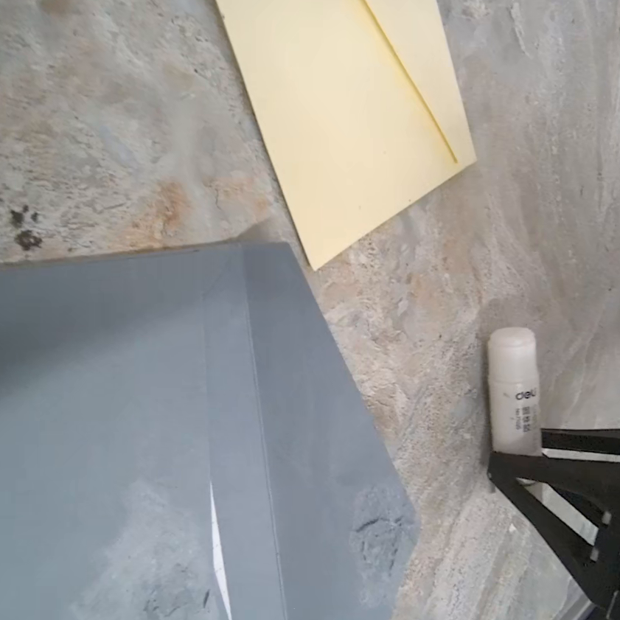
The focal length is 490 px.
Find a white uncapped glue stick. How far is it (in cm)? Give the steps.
Position in the image: (512, 393)
Edge pixels: (511, 327), (516, 454)
Span in pixels = sqrt((516 - 511)^2 + (454 - 327)^2) = 127 px
Physical span ≈ 6.6 cm
Distance = focal length * physical span / span in pixels = 490 * 6.6 / 127 = 25.5 cm
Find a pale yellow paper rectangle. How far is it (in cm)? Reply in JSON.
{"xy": [341, 93], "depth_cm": 19.5}
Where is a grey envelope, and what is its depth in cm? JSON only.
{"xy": [76, 439], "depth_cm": 15.7}
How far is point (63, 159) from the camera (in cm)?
14.7
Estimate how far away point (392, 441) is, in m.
0.241
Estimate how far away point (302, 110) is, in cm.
18.6
